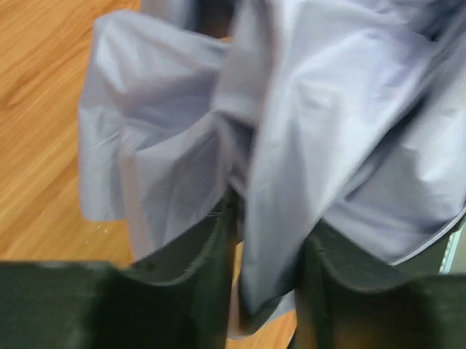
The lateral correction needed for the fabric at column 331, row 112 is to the right.
